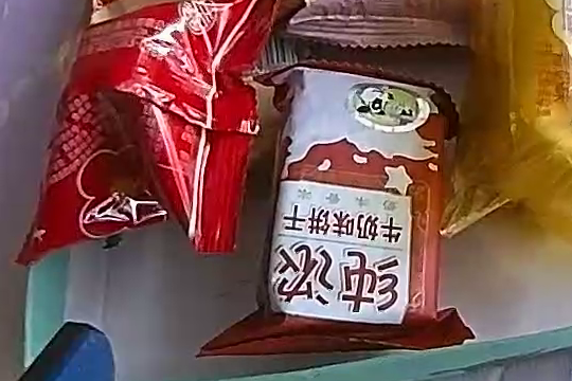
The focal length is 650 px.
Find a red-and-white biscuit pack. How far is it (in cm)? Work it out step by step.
Location: (350, 207)
Edges: (327, 66), (337, 351)
Apparent size = sqrt((337 - 327)**2 + (351 - 66)**2) = 285 px
True size ~ 7.0 cm
Distance from the camera = focal length * true size / apparent size = 650 * 7.0 / 285 = 16.0 cm
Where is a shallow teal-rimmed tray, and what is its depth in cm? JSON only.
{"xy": [368, 375], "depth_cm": 14.5}
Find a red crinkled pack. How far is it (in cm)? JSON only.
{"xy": [156, 121], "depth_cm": 13.3}
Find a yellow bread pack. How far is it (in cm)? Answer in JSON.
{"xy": [567, 69], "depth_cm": 14.6}
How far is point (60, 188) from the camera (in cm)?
14.8
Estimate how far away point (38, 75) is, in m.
0.247
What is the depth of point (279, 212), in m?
0.147
